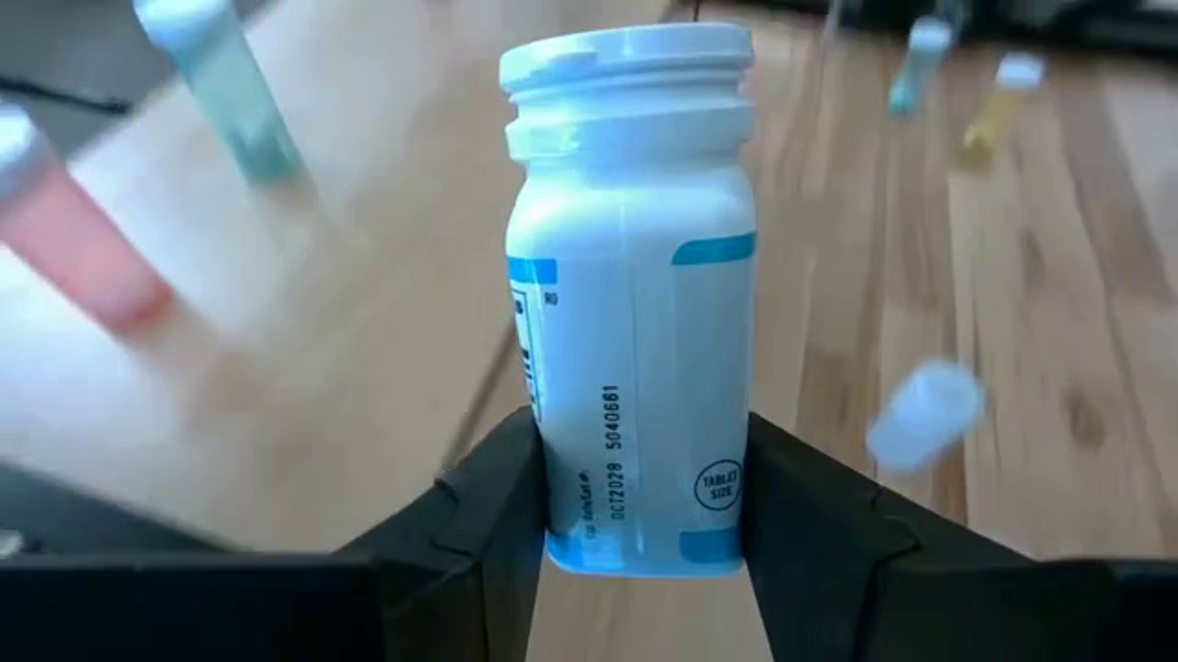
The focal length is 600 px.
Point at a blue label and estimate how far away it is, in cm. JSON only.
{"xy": [635, 313], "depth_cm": 8.0}
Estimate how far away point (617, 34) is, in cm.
7.2
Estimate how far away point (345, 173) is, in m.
0.225
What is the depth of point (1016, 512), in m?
0.295
